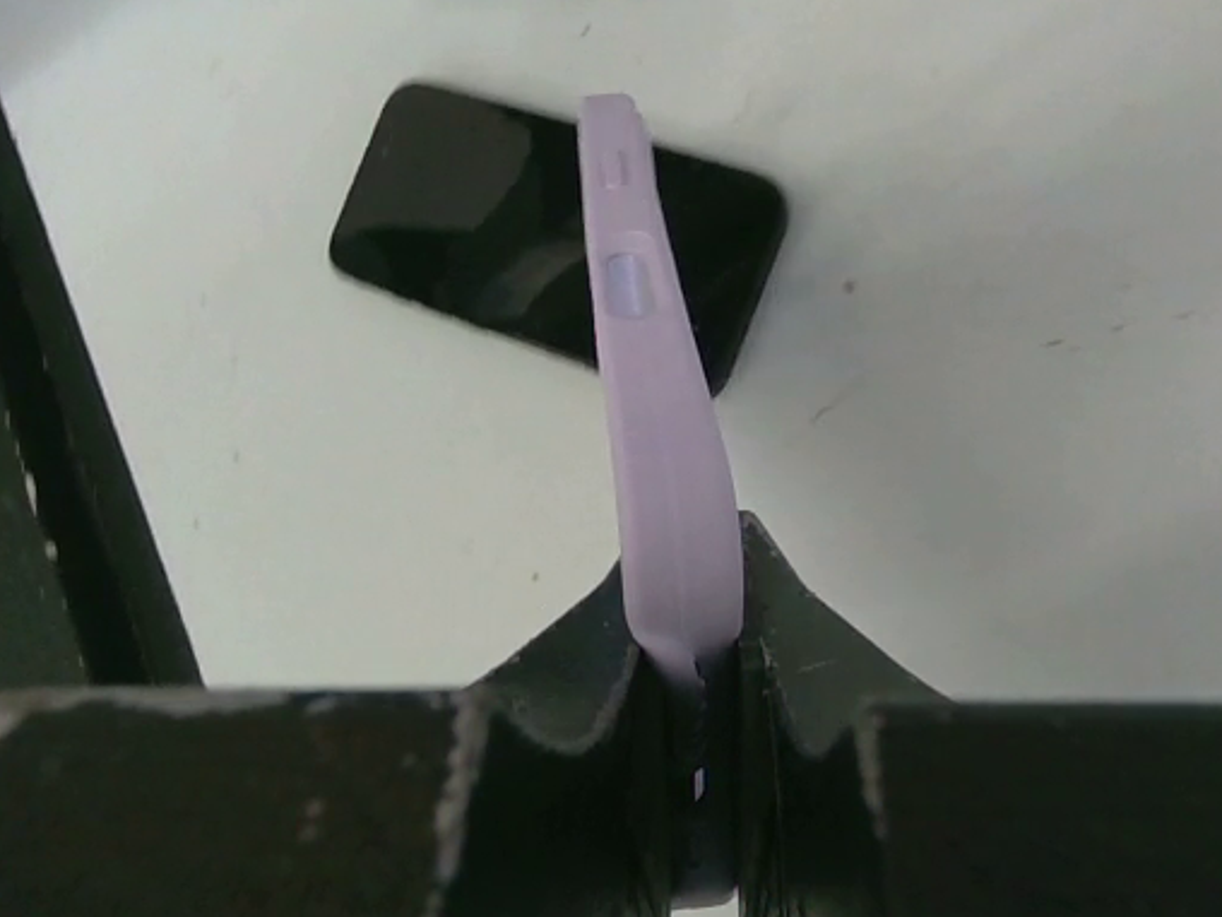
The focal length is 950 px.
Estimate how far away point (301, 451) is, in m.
0.315
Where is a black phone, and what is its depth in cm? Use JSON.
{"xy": [463, 213], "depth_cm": 30.2}
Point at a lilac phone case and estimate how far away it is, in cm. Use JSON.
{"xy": [681, 542], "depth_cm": 9.3}
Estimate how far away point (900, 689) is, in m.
0.082
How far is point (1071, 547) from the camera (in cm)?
23.8
